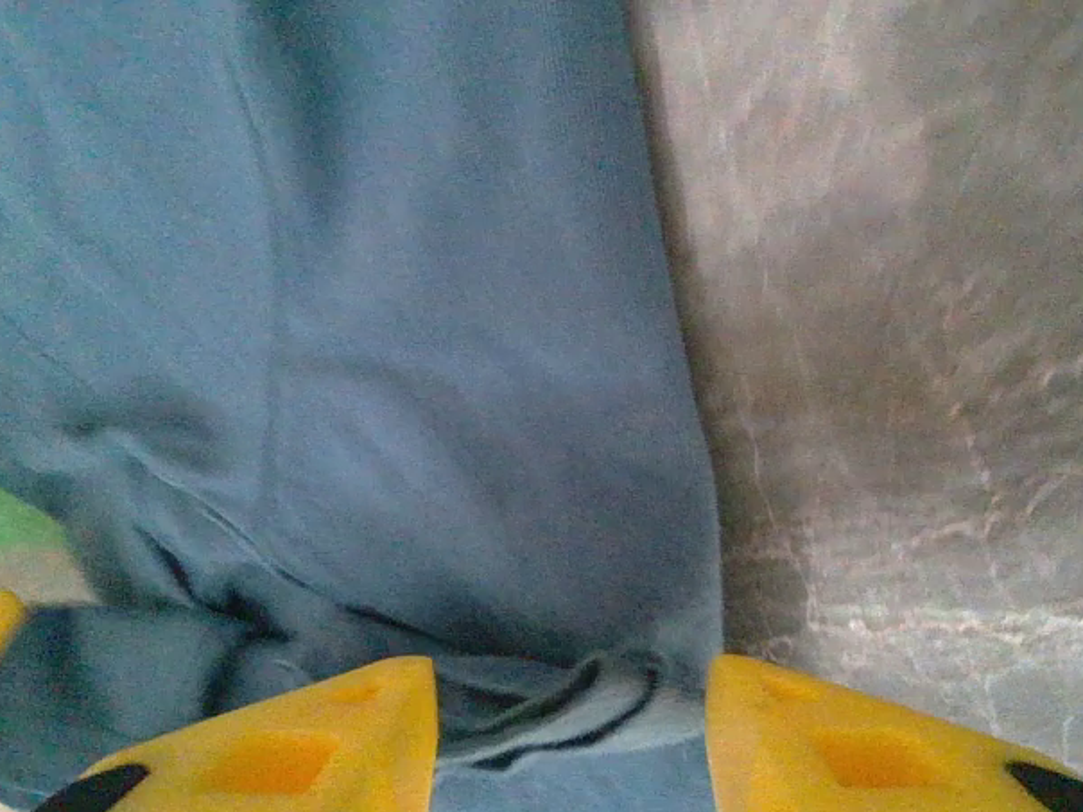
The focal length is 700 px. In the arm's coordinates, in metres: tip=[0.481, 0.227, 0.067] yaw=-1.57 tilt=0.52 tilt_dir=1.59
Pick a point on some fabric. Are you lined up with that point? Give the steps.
Fabric: pixel (339, 393)
Going straight down, the gripper lands at: (684, 532)
Error right in the picture ≈ -0.076 m
Error up in the picture ≈ 0.013 m
Picture right, in the arm's axes = (cos(yaw), sin(yaw)) = (cos(-1.57), sin(-1.57)) = (0.001, -1.000)
Picture up, in the arm's axes = (-sin(yaw), cos(yaw)) = (1.000, 0.001)
Move = error right × picture right + error up × picture up = -0.076 × (0.001, -1.000) + 0.013 × (1.000, 0.001) = (0.013, 0.076) m
Target = tip + move = (0.481, 0.227) + (0.013, 0.076) = (0.494, 0.303) m
Length of the move = √(0.013² + 0.076²) = 0.077 m
Lined up (within 0.02 m)? 0.077 ≥ 0.02, so no
